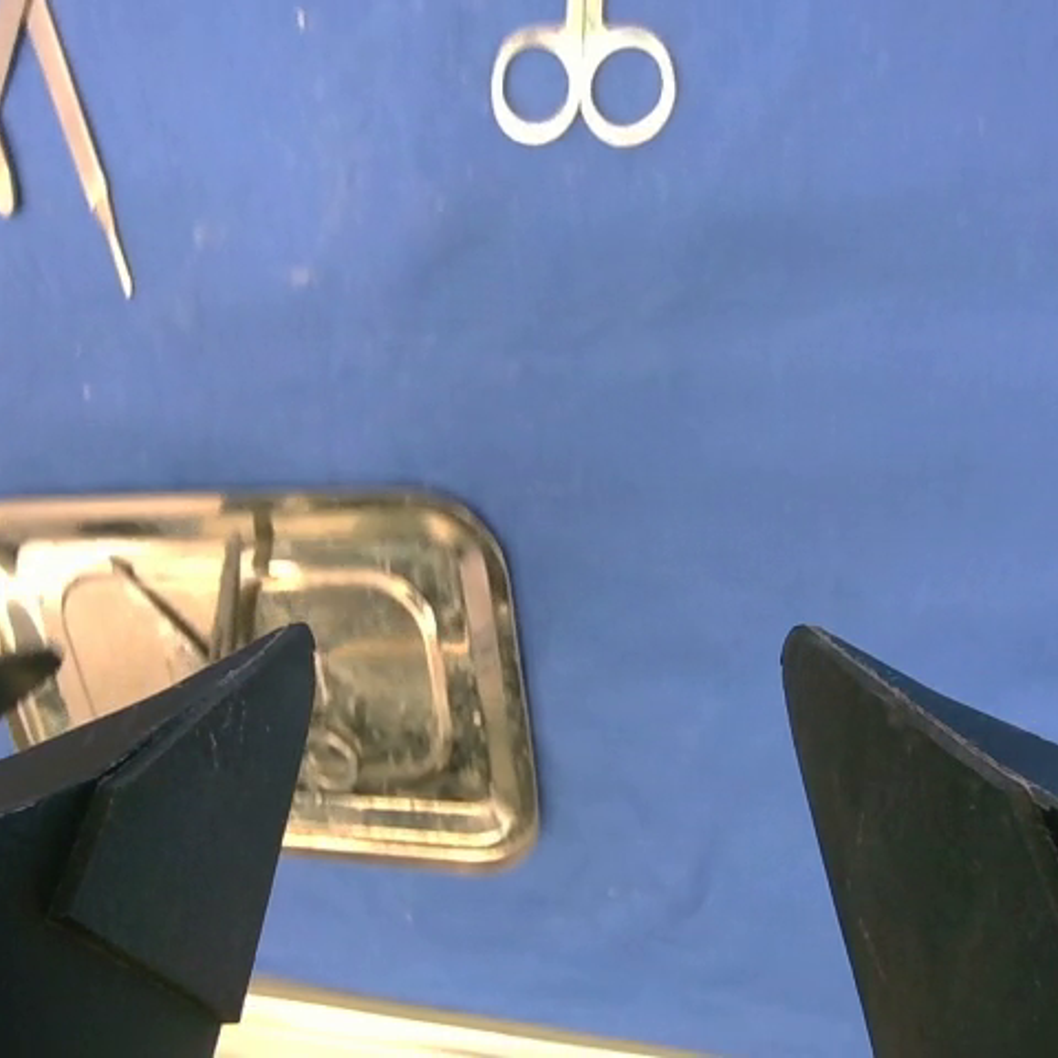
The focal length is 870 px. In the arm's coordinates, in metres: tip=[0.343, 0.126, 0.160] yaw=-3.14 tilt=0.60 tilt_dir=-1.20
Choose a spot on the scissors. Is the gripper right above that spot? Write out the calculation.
Scissors: at (585, 42)
Where the gripper would land: (656, 462)
Gap right in the image ≈ -0.024 m
Gap up in the image ≈ 0.121 m
Image right, in the arm's axes = (cos(yaw), sin(yaw)) = (cos(-3.14), sin(-3.14)) = (-1.000, -0.002)
Image up, in the arm's axes = (-sin(yaw), cos(yaw)) = (0.002, -1.000)
Move = gap right * image right + gap up * image up = -0.024 * (-1.000, -0.002) + 0.121 * (0.002, -1.000) = (0.024, -0.121) m
New position = tip + move = (0.343, 0.126) + (0.024, -0.121) = (0.367, 0.005) m
Distance to move = sqrt(0.024^2 + (-0.121)^2) = 0.123 m
Lined up (within 0.02 m)? 0.123 >= 0.02, so no
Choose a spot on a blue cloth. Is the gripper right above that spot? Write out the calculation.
Blue cloth: at (869, 358)
Where the gripper would land: (656, 462)
Gap right in the image ≈ 0.061 m
Gap up in the image ≈ 0.035 m
Image right, in the arm's axes = (cos(yaw), sin(yaw)) = (cos(-3.14), sin(-3.14)) = (-1.000, -0.002)
Image up, in the arm's axes = (-sin(yaw), cos(yaw)) = (0.002, -1.000)
Move = gap right * image right + gap up * image up = 0.061 * (-1.000, -0.002) + 0.035 * (0.002, -1.000) = (-0.061, -0.035) m
New position = tip + move = (0.343, 0.126) + (-0.061, -0.035) = (0.282, 0.091) m
Distance to move = sqrt((-0.061)^2 + (-0.035)^2) = 0.070 m
Lined up (within 0.02 m)? 0.070 >= 0.02, so no
